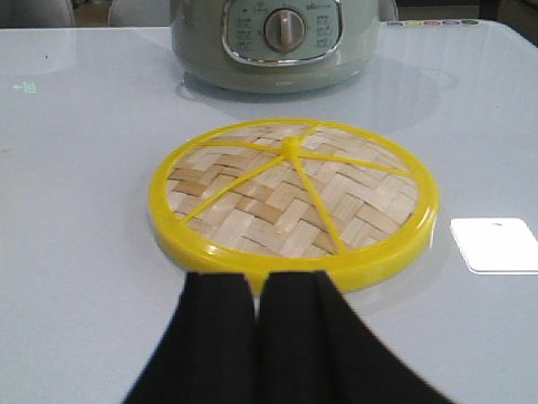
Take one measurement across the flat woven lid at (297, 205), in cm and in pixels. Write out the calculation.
Actual size ≈ 21.3 cm
Opposite edges: (149, 205), (439, 205)
Size in pixels = 439 − 149 = 290 px
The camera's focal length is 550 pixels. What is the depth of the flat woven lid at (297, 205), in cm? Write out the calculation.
Distance from the camera = focal length × actual size / size in pixels = 550 × 21.3 / 290 = 40.4 cm
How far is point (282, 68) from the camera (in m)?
0.572
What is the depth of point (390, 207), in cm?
38.9
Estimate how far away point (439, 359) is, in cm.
30.6
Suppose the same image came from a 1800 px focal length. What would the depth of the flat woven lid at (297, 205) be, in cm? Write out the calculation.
Distance from the camera = focal length × actual size / size in pixels = 1800 × 21.3 / 290 = 132.2 cm
